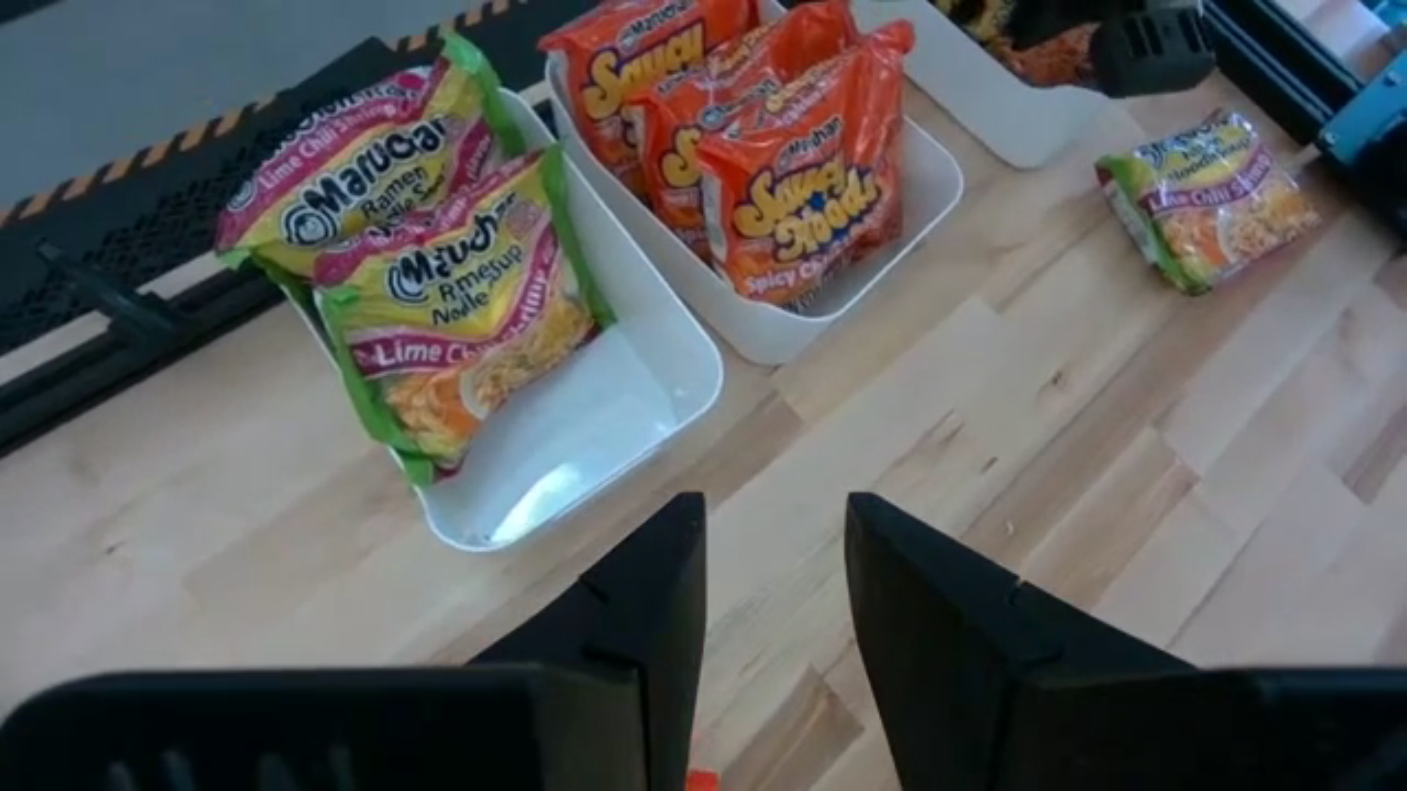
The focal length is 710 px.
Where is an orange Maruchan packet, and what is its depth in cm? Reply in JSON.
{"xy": [799, 165], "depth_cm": 32.5}
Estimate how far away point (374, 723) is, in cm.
3.5
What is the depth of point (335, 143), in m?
0.286
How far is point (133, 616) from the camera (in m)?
0.316
